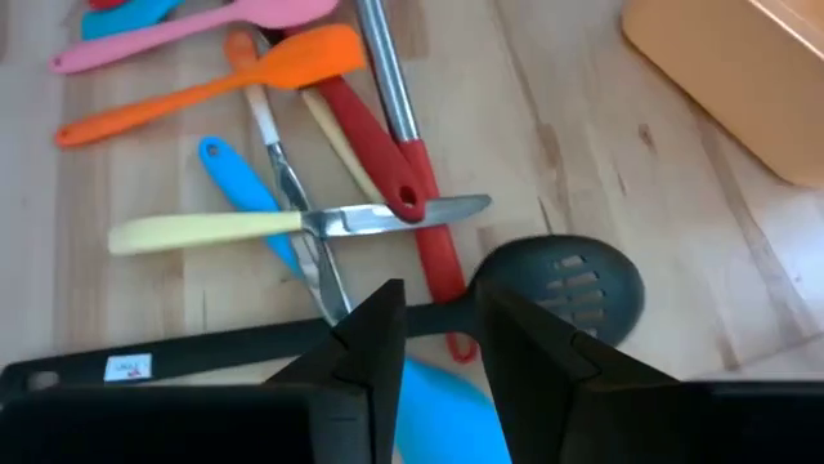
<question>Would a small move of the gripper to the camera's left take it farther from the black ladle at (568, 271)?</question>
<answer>yes</answer>
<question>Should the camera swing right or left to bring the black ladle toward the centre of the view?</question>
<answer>right</answer>
